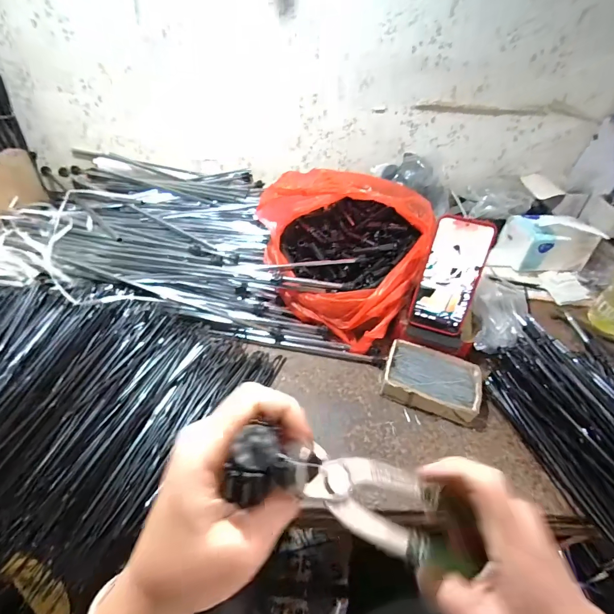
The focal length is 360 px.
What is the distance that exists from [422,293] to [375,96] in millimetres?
438

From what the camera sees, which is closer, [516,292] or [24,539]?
[24,539]

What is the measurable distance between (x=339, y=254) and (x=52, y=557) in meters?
0.51

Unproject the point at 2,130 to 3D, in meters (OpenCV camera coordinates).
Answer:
(-0.596, -0.346, 0.695)

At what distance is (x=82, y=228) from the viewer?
0.63 metres

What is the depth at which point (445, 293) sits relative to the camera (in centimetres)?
51.7

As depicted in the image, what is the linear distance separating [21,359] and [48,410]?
0.08 m

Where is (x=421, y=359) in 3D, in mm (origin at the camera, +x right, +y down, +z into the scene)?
(172, 80, 536)

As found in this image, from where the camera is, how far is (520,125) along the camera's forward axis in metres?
0.75

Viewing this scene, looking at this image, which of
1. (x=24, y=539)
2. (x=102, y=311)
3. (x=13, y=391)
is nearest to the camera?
(x=24, y=539)

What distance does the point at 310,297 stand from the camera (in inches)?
21.80

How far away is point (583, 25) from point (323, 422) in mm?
825

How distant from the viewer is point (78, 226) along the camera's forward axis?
625 mm

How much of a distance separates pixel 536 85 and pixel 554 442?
0.68 meters

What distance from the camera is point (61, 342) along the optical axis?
45.2cm

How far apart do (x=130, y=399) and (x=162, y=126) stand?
0.59 meters

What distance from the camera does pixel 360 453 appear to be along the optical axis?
1.487ft

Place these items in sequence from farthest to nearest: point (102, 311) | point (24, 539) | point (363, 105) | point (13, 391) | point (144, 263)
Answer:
point (363, 105), point (144, 263), point (102, 311), point (13, 391), point (24, 539)

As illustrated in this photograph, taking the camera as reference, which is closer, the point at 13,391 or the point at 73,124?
the point at 13,391

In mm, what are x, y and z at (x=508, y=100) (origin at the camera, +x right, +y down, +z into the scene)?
(407, -419, 719)

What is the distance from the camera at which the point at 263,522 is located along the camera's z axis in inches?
6.33

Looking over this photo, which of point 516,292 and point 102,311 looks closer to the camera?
point 102,311

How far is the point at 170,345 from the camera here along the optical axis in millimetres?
489
